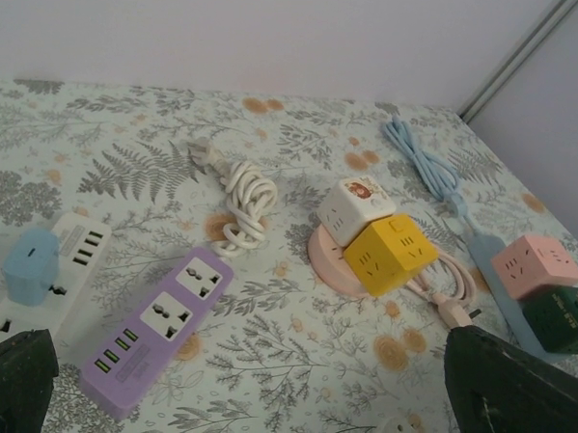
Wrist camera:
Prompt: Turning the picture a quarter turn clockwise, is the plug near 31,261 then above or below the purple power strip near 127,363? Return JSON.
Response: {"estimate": "above"}

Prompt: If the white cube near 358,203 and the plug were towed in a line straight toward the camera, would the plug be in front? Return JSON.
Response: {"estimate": "yes"}

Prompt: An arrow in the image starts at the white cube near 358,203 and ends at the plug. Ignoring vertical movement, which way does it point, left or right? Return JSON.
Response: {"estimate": "left"}

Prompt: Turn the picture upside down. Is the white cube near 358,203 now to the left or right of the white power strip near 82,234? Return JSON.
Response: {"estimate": "left"}

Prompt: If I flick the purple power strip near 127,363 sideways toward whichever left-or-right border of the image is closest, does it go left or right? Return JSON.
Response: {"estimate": "left"}

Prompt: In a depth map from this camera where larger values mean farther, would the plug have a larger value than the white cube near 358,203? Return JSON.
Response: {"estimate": "no"}

